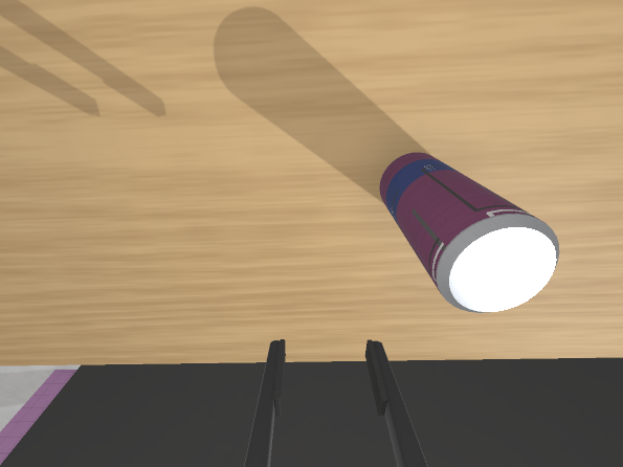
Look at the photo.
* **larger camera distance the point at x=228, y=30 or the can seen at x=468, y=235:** the point at x=228, y=30
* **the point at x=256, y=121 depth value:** 23.2 cm
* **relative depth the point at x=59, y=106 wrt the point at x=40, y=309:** -8.9 cm
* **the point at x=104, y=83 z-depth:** 21.8 cm
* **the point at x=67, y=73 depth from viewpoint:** 21.5 cm
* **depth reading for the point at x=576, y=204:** 26.5 cm
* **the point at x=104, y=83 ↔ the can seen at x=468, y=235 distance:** 26.3 cm
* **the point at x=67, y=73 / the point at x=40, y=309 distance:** 25.0 cm
